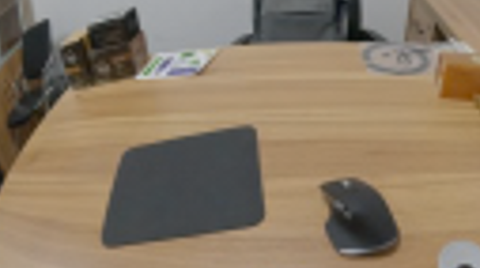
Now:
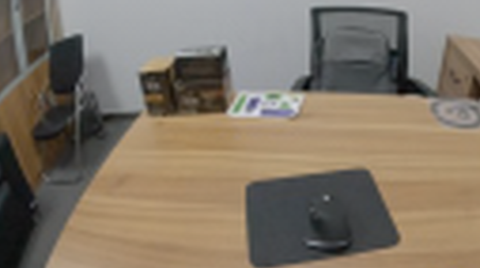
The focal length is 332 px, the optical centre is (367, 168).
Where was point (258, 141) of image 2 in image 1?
[153, 103]
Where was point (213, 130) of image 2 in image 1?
[118, 96]
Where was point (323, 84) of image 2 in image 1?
[261, 40]
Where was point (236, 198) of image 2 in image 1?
[111, 166]
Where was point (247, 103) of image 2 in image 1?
[159, 65]
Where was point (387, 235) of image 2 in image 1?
[252, 210]
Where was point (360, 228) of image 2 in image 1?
[224, 200]
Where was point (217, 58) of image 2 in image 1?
[123, 20]
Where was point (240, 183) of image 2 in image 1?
[118, 149]
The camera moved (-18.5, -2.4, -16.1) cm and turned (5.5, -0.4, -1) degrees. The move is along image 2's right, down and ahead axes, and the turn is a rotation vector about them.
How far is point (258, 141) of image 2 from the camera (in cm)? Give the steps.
In image 1: (153, 103)
Lens distortion: too large to triangulate
Depth ≈ 75.2 cm
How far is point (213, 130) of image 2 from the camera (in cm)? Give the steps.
In image 1: (118, 96)
Lens distortion: too large to triangulate
Depth ≈ 77.6 cm
